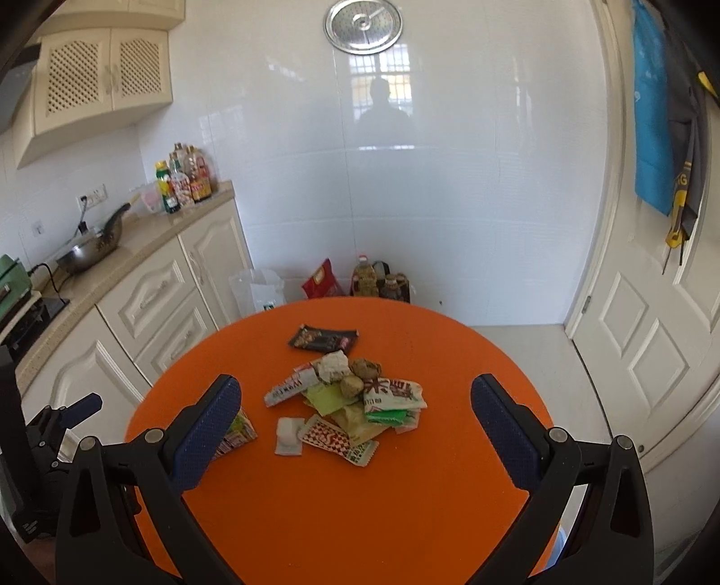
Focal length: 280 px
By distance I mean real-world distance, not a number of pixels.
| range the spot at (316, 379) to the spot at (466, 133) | 102 centimeters. |
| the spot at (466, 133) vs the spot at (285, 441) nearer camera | The spot at (285, 441). |
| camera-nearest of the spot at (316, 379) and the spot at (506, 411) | The spot at (506, 411). |
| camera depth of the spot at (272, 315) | 47 centimeters. |
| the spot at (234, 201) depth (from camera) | 115 centimeters. |
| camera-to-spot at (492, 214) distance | 102 centimeters. |
